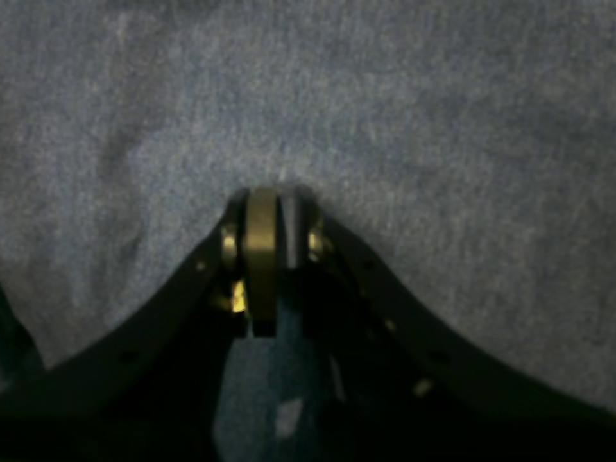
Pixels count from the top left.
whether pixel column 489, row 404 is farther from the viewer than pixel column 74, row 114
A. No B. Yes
A.
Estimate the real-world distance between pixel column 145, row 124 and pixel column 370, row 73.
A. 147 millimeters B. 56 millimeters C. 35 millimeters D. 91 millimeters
D.
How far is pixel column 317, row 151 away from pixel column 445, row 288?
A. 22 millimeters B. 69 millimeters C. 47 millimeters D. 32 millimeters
B.
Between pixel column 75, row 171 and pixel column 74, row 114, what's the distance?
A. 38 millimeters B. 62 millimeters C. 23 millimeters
C.
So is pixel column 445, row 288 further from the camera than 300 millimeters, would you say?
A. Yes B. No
B.
